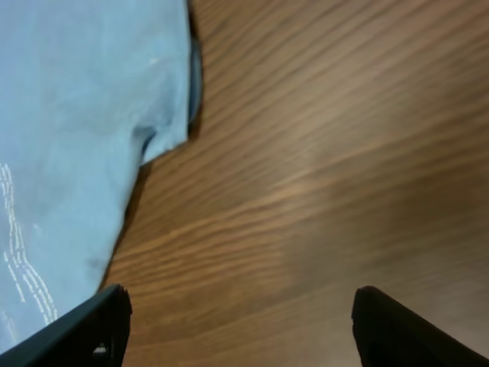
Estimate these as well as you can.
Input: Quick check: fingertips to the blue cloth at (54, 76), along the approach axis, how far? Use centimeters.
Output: 23.6cm
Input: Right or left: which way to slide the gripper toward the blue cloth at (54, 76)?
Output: left
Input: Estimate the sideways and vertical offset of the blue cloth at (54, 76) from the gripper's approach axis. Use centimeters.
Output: left: 16.9cm, then up: 3.5cm
